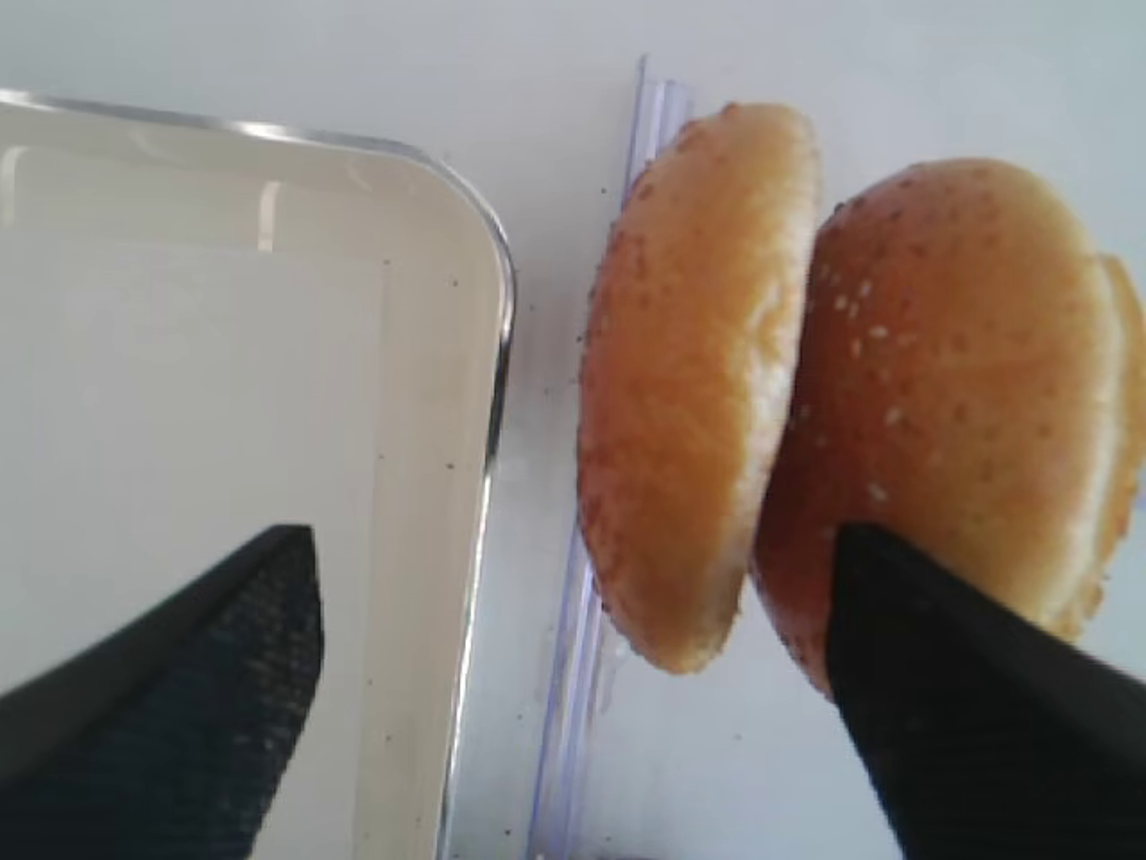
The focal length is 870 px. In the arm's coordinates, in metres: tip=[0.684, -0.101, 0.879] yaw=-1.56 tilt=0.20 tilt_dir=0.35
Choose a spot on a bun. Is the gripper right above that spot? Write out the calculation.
Bun: pixel (699, 296)
Spot straight below the gripper: (577, 563)
Gap right in the picture ≈ 0.015 m
Gap up in the picture ≈ 0.041 m
Picture right, in the arm's axes = (cos(yaw), sin(yaw)) = (cos(-1.56), sin(-1.56)) = (0.011, -1.000)
Picture up, in the arm's axes = (-sin(yaw), cos(yaw)) = (1.000, 0.011)
Move = gap right × picture right + gap up × picture up = 0.015 × (0.011, -1.000) + 0.041 × (1.000, 0.011) = (0.041, -0.015) m
New position = tip + move = (0.684, -0.101) + (0.041, -0.015) = (0.725, -0.116) m
Distance to move = √(0.041² + (-0.015)²) = 0.044 m
Lined up (within 0.02 m)? 0.044 ≥ 0.02, so no
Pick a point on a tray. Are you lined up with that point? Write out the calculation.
Tray: pixel (256, 314)
Spot straight below the gripper: (577, 563)
Gap right in the picture ≈ -0.079 m
Gap up in the picture ≈ 0.029 m
Picture right, in the arm's axes = (cos(yaw), sin(yaw)) = (cos(-1.56), sin(-1.56)) = (0.011, -1.000)
Picture up, in the arm's axes = (-sin(yaw), cos(yaw)) = (1.000, 0.011)
Move = gap right × picture right + gap up × picture up = -0.079 × (0.011, -1.000) + 0.029 × (1.000, 0.011) = (0.028, 0.079) m
New position = tip + move = (0.684, -0.101) + (0.028, 0.079) = (0.712, -0.022) m
Distance to move = √(0.028² + 0.079²) = 0.084 m
Lined up (within 0.02 m)? 0.084 ≥ 0.02, so no
